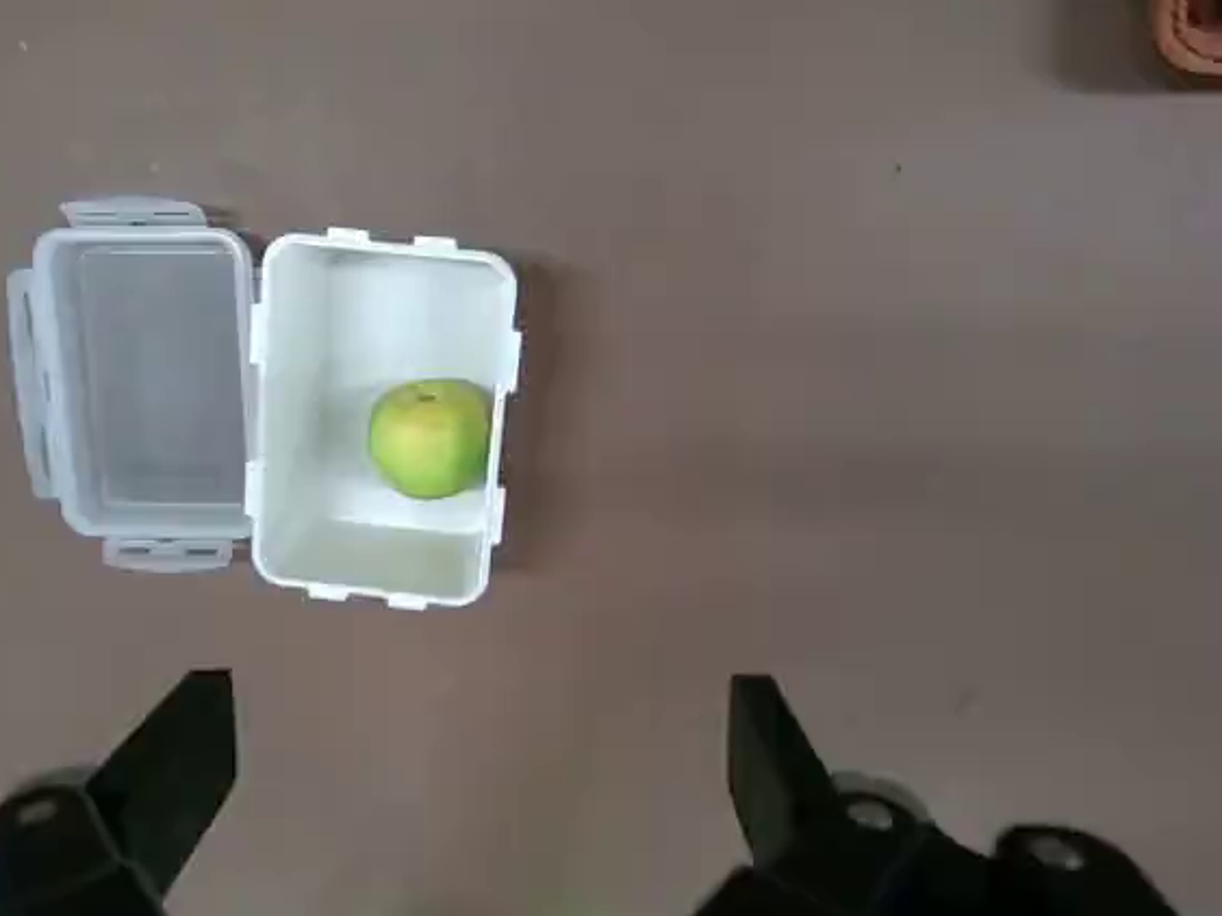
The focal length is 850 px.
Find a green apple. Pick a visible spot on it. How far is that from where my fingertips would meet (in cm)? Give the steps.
Where the fingertips would meet: at (486, 686), depth ≈ 15.6 cm
Green apple: at (430, 437), depth ≈ 50.2 cm
Forward = object depth − fingertip depth = 50.2 − 15.6 = 34.6 cm
Right of the fingertips ≈ -5.1 cm
Down from the fingertips ≈ -3.7 cm
Total distance = √(forward² + right² + down²) = √(34.6² + (-5.1)² + (-3.7)²) = 35.2 cm
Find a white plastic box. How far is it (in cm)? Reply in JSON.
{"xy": [387, 558], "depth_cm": 57.8}
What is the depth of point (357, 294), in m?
0.593
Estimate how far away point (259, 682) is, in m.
0.658
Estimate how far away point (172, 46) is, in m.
0.566
